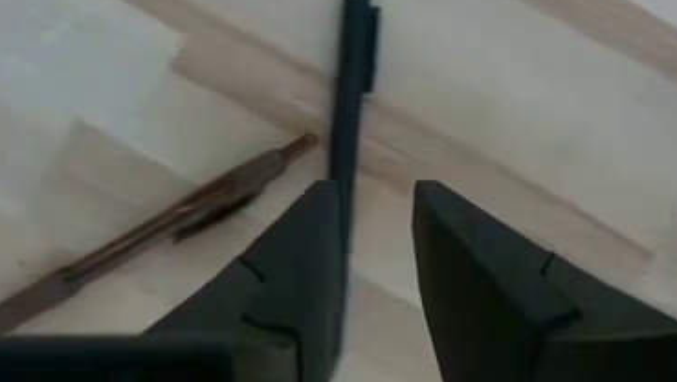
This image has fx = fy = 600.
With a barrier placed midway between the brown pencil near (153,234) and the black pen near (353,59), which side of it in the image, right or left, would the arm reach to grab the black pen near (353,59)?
right
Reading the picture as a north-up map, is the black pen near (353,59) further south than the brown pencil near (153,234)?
no
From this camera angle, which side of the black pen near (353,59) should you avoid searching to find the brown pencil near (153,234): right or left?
right
